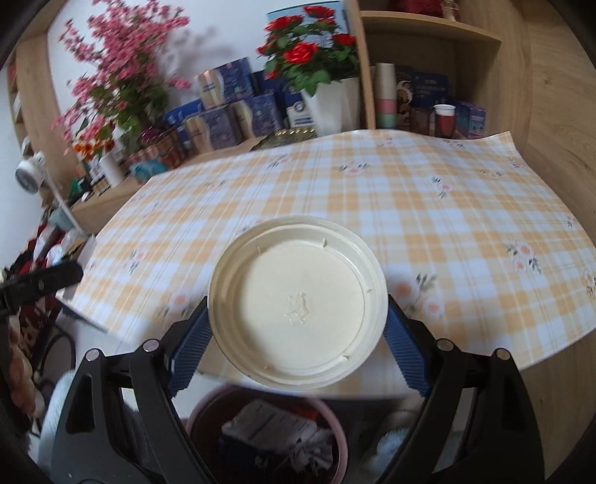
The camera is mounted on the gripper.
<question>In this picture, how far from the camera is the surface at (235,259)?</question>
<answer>The depth is 4.8 inches.</answer>
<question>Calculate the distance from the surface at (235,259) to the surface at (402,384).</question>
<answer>It's about 6.6 inches.</answer>
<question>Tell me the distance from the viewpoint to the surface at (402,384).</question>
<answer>It's 5.9 inches away.</answer>
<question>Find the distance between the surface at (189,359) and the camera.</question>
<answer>2.9 inches from the camera.</answer>
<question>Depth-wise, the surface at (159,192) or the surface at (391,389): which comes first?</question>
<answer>The nearer one is the surface at (391,389).</answer>
